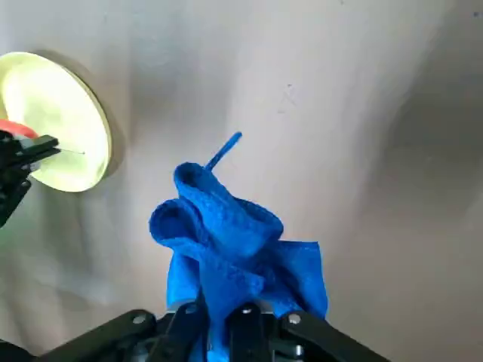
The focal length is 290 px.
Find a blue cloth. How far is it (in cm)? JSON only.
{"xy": [222, 237], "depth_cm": 12.8}
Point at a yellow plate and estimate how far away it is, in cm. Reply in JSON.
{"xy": [44, 97], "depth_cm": 37.1}
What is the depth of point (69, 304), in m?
0.590
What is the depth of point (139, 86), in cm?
33.4
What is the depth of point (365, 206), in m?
0.328
